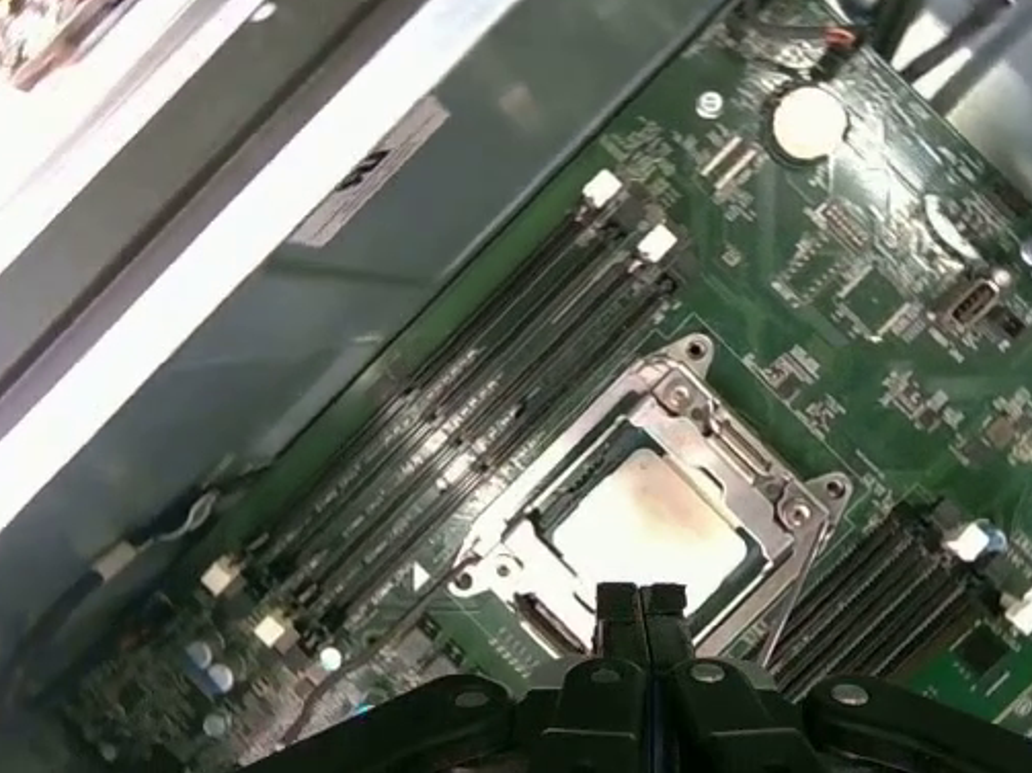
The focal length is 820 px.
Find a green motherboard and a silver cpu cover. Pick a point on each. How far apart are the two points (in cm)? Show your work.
Green motherboard: at (1004, 523), depth: about 22.9 cm
Silver cpu cover: at (659, 491), depth: about 22.3 cm
Difference in the image plane: about 9.9 cm
Depth difference = 22.9 - 22.3 = 0.6 cm
Straight-line distance = sqrt(difference in the image plane^2 + depth difference^2) = sqrt(9.9^2 + 0.6^2) = 9.9 cm
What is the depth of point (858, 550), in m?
0.227
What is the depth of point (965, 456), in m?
0.229
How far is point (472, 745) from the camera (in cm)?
10.0
